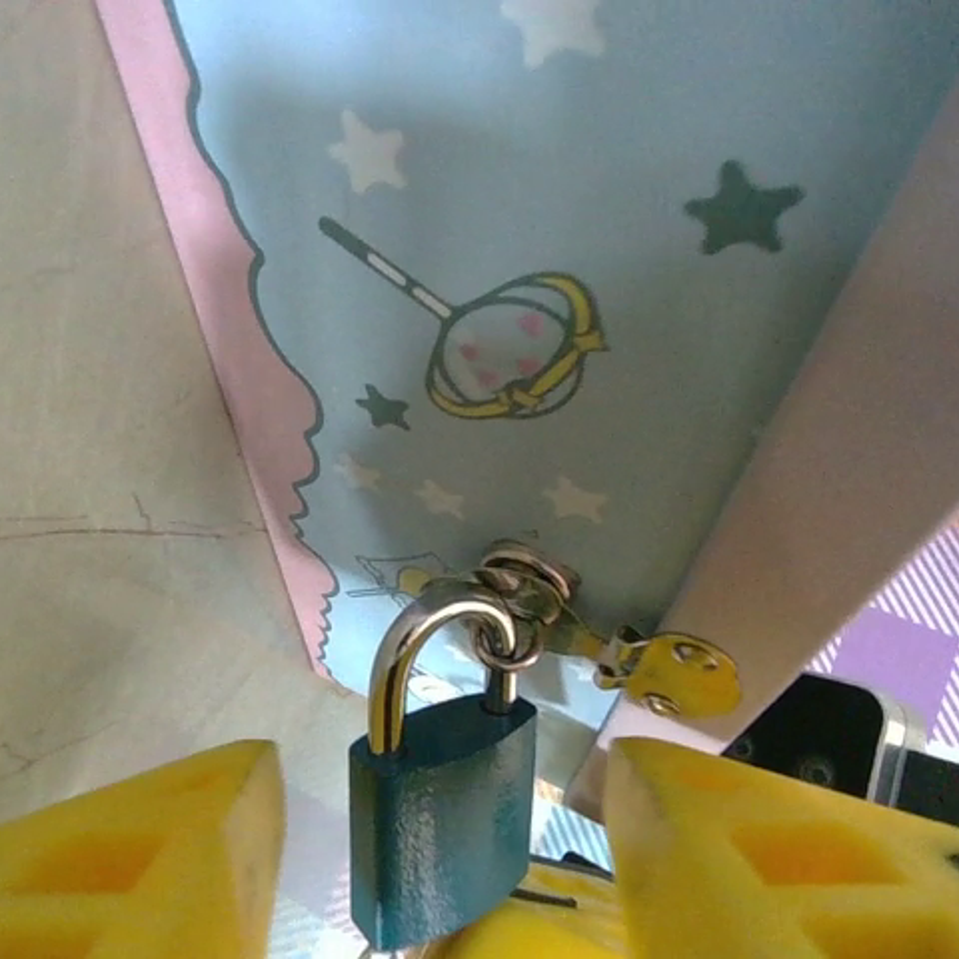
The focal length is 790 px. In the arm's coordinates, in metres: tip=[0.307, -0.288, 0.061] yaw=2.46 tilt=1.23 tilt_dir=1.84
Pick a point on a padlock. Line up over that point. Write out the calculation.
Padlock: at (444, 810)
Where the gripper would land: (442, 778)
Gap right in the picture ≈ -0.003 m
Gap up in the picture ≈ 0.001 m
Picture right, in the arm's axes = (cos(yaw), sin(yaw)) = (cos(2.46), sin(2.46)) = (-0.777, 0.630)
Picture up, in the arm's axes = (-sin(yaw), cos(yaw)) = (-0.630, -0.777)
Move = gap right × picture right + gap up × picture up = -0.003 × (-0.777, 0.630) + 0.001 × (-0.630, -0.777) = (0.002, -0.003) m
Target = tip + move = (0.307, -0.288) + (0.002, -0.003) = (0.309, -0.291) m
Distance to move = √(0.002² + (-0.003)²) = 0.004 m
Lined up before moving (within 0.02 m)? 0.004 < 0.02, so yes
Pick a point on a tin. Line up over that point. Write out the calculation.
Tin: at (608, 260)
Where the gripper would land: (442, 778)
Gap right in the picture ≈ 0.029 m
Gap up in the picture ≈ 0.056 m
Picture right, in the arm's axes = (cos(yaw), sin(yaw)) = (cos(2.46), sin(2.46)) = (-0.777, 0.630)
Picture up, in the arm's axes = (-sin(yaw), cos(yaw)) = (-0.630, -0.777)
Move = gap right × picture right + gap up × picture up = 0.029 × (-0.777, 0.630) + 0.056 × (-0.630, -0.777) = (-0.058, -0.025) m
Target = tip + move = (0.307, -0.288) + (-0.058, -0.025) = (0.249, -0.313) m
Distance to move = √((-0.058)² + (-0.025)²) = 0.063 m
Lined up before moving (within 0.02 m)? 0.063 ≥ 0.02, so no
